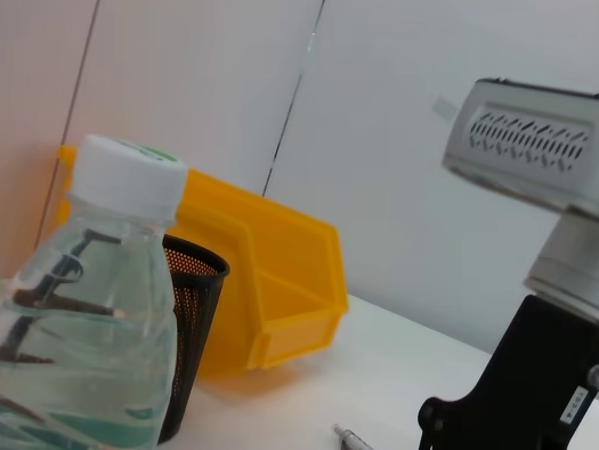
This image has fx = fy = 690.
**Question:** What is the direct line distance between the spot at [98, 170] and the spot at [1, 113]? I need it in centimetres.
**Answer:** approx 38 centimetres

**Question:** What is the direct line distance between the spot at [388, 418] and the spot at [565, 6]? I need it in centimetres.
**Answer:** approx 55 centimetres

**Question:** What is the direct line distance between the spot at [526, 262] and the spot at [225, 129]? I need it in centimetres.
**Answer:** approx 40 centimetres

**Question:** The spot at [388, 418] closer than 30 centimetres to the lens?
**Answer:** Nope.

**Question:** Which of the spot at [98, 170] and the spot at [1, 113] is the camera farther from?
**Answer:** The spot at [1, 113] sits farther back.

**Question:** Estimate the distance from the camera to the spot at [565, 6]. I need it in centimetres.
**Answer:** The camera is 82 centimetres from the spot at [565, 6].

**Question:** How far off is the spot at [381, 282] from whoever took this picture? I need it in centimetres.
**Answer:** Its depth is about 91 centimetres.

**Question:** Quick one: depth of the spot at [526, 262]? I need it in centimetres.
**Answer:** About 85 centimetres from the camera.

